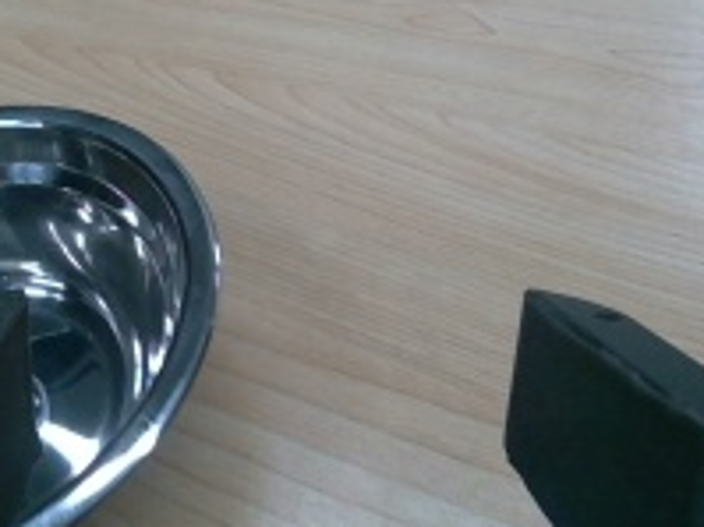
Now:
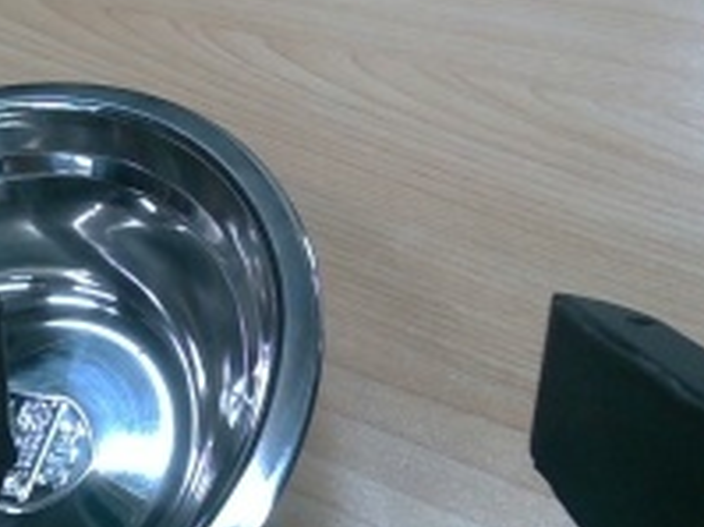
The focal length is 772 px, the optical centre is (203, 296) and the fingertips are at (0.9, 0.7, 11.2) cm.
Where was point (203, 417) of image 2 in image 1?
[131, 384]
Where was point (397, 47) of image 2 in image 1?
[327, 80]
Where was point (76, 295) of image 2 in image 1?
[32, 285]
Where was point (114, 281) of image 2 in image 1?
[66, 273]
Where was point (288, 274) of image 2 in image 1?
[195, 257]
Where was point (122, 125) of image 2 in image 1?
[77, 141]
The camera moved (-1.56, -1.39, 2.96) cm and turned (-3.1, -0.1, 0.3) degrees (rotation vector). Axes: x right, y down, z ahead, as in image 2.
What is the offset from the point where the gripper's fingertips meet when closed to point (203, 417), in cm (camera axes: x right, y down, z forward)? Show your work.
In image 1: (131, 384)
Lens distortion: small
Corrected for the turn = (131, 384) rotated by (3.1, 0.1, -0.3) degrees = (133, 342)
Disparity in y = 342 - 417 = -75 px
Pixels from centre = 342 - 296 = 46 px
Depth = (focal length * move down - pixels from centre * move ahead) / disparity = (772 * (-1.39) - 46 * 2.96) / (-75) = (-1073.08 - 136.16) / (-75) = -1209.24 / (-75) = 16.1 cm
Right of the camera = (x - centre x) * depth / focal length = (203 - 203) * 16.1 / 772 = 0.0 cm
Down from the camera = (y - centre y) * depth / focal length = (417 - 296) * 16.1 / 772 = 2.5 cm
Offset = (right, down, depth) - fingertips = (0.0, 2.5, 16.1) - (0.9, 0.7, 11.2) = (-0.9, 1.8, 4.9) cm
Would closing now pinch that exact spot? no
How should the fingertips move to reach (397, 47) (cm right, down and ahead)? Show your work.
In image 1: (327, 80)
Lens distortion: small
Corrected for the turn = (327, 80) rotated by (3.1, 0.1, -0.3) degrees = (329, 33)
Disparity in x = 329 - 397 = -68 px
Pixels from centre = 329 - 203 = 126 px
Depth = (focal length * move right - pixels from centre * move ahead) / disparity = (772 * (-1.56) - 126 * 2.96) / (-68) = (-1204.32 - 372.96) / (-68) = -1577.28 / (-68) = 23.2 cm
Right of the camera = (x - centre x) * depth / focal length = (397 - 203) * 23.2 / 772 = 5.8 cm
Down from the camera = (y - centre y) * depth / focal length = (47 - 296) * 23.2 / 772 = -7.5 cm
Offset = (right, down, depth) - fingertips = (5.8, -7.5, 23.2) - (0.9, 0.7, 11.2) = (4.9, -8.2, 12.0) cm
Would closing now pinch that exact spot? no
